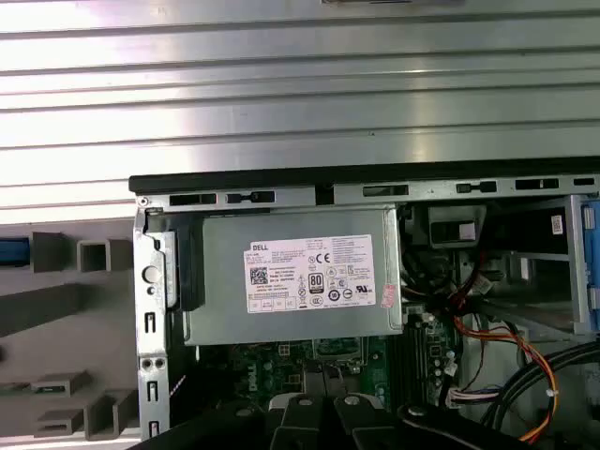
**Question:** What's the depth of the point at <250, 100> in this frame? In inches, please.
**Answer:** Approximately 15.1 inches

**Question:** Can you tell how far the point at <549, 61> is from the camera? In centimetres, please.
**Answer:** Approximately 39.2 centimetres

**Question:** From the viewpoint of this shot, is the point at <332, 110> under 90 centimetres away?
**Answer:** Yes

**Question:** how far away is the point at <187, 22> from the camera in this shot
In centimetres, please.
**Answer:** Approximately 38.3 centimetres

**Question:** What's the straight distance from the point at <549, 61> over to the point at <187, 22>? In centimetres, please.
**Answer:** Approximately 38.7 centimetres

